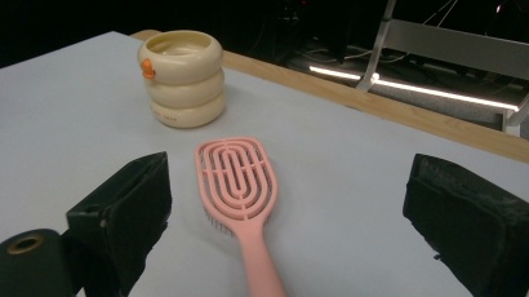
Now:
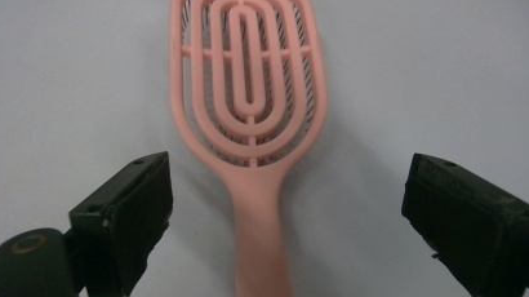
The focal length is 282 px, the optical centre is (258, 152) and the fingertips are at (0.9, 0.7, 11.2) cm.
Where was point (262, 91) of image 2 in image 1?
[244, 183]
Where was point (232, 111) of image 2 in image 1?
[230, 196]
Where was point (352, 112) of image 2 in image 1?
[298, 191]
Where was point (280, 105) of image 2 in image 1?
[254, 188]
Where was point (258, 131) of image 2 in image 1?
[245, 201]
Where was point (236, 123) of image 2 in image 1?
[233, 199]
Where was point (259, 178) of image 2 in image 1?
[251, 225]
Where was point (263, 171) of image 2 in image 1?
[252, 220]
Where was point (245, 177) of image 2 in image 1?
[242, 225]
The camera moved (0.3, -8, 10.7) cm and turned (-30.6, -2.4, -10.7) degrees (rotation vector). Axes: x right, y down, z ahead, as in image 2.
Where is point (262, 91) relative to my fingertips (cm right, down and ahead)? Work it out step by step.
In image 1: (244, 183)
Lens distortion: small
With the camera's turn undone = (244, 183) rotated by (30.6, 2.4, 10.7) degrees = (265, 23)
Parallax in y = 23 - 91 = -68 px
Pixels from centre = 23 - 152 = -129 px
Depth = (focal length * move down - pixels from centre * move ahead) / parallax = (282 * (-8) - (-129) * 10.7) / (-68) = (-2256 - (-1380.3)) / (-68) = -875.7 / (-68) = 12.9 cm
Right of the camera = (x - centre x) * depth / focal length = (262 - 258) * 12.9 / 282 = 0.2 cm
Down from the camera = (y - centre y) * depth / focal length = (91 - 152) * 12.9 / 282 = -2.8 cm
Offset = (right, down, depth) - fingertips = (0.2, -2.8, 12.9) - (0.9, 0.7, 11.2) = (-0.7, -3.5, 1.7) cm
If I closed now, would that point be between the fingertips? no
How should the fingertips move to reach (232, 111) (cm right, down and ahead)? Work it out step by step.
In image 1: (230, 196)
Lens distortion: small
With the camera's turn undone = (230, 196) rotated by (30.6, 2.4, 10.7) degrees = (247, 35)
Parallax in y = 35 - 111 = -76 px
Pixels from centre = 35 - 152 = -117 px
Depth = (focal length * move down - pixels from centre * move ahead) / parallax = (282 * (-8) - (-117) * 10.7) / (-76) = (-2256 - (-1251.9)) / (-76) = -1004.1 / (-76) = 13.2 cm
Right of the camera = (x - centre x) * depth / focal length = (232 - 258) * 13.2 / 282 = -1.2 cm
Down from the camera = (y - centre y) * depth / focal length = (111 - 152) * 13.2 / 282 = -1.9 cm
Offset = (right, down, depth) - fingertips = (-1.2, -1.9, 13.2) - (0.9, 0.7, 11.2) = (-2.1, -2.6, 2.0) cm
If I closed now, would that point be between the fingertips? no
